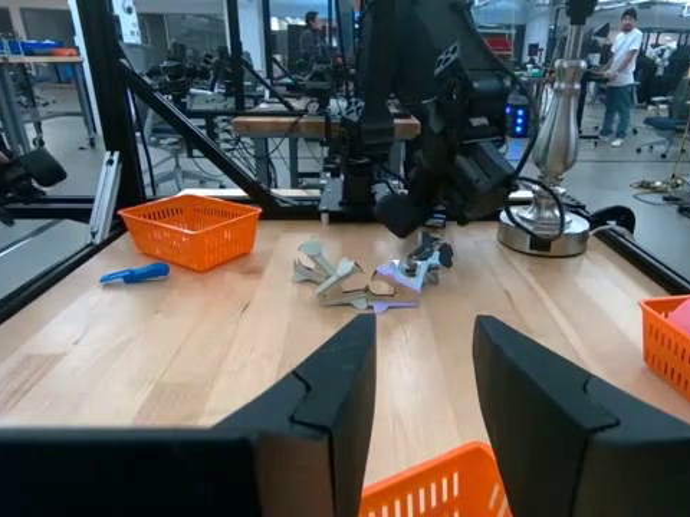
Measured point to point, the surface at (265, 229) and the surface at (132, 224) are 0.181m apart.
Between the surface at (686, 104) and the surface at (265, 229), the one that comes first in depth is the surface at (265, 229).
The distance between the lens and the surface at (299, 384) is 0.073m.
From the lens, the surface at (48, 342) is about 0.448m away.
